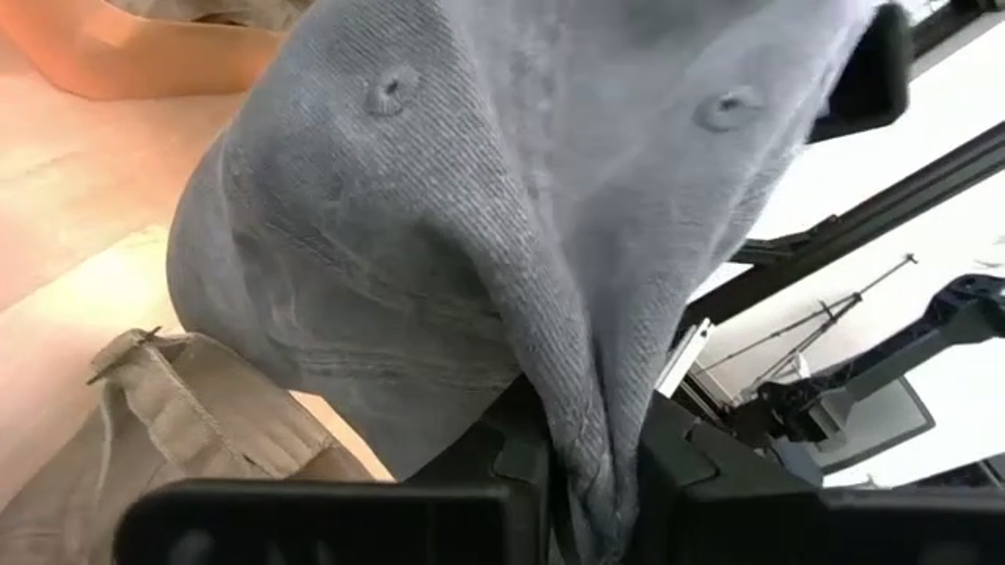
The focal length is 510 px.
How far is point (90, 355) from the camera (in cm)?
21.3
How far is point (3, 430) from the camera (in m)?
0.179
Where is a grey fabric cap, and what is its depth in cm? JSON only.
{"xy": [493, 165], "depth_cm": 7.2}
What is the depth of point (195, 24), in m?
0.287
